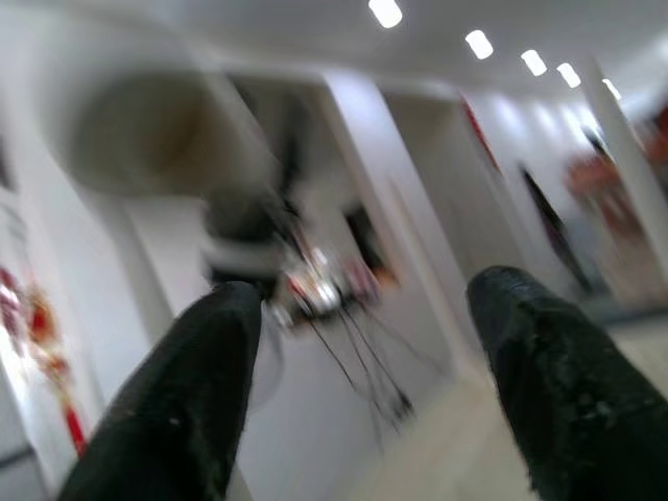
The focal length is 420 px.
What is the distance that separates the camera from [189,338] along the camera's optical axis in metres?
0.073

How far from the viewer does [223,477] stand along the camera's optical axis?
0.234 feet

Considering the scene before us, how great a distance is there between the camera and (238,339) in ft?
0.269

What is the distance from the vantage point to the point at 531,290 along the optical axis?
0.269ft

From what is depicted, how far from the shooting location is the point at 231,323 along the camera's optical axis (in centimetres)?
8.2

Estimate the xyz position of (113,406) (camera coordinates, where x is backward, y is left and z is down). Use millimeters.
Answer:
(-67, 34, 25)

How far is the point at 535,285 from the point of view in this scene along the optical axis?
0.281ft

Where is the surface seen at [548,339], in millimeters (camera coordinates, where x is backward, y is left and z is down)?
(-67, -35, 15)

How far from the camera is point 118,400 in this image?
0.067 meters

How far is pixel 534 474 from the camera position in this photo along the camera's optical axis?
0.072m

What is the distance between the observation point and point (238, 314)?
0.085m
